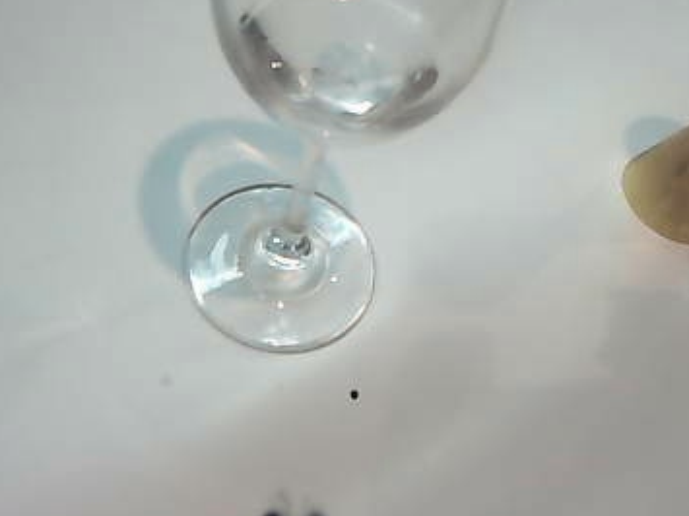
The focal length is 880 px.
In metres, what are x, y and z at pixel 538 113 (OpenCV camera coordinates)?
(0.093, -0.069, 0.417)

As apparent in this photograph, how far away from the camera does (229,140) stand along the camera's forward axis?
1.218ft

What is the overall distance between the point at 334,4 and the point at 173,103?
20.0cm

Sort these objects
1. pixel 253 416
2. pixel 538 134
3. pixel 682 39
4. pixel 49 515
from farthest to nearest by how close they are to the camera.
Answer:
pixel 682 39
pixel 538 134
pixel 253 416
pixel 49 515

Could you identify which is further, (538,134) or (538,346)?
(538,134)

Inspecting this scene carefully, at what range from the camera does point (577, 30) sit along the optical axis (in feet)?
1.489

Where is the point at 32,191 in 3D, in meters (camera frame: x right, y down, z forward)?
(-0.119, -0.026, 0.341)

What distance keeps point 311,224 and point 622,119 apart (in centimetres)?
17.6

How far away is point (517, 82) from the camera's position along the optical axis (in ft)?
1.393

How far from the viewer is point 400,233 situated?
1.197 feet

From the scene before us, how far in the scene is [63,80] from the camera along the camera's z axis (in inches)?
14.57

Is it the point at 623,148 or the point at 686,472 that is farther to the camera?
the point at 623,148

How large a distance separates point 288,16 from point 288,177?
0.571ft

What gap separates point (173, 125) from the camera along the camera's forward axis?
370 millimetres

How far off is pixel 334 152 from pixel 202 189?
6.1 centimetres

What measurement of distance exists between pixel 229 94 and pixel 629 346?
0.200m

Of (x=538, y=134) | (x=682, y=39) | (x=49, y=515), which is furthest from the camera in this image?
(x=682, y=39)

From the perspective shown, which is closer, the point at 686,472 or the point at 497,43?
the point at 686,472

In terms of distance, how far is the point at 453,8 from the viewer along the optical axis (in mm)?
193

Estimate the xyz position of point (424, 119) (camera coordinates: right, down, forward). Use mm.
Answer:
(21, -36, 229)

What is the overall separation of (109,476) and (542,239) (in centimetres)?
19.8

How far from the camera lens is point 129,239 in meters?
0.339

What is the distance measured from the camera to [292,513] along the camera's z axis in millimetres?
299
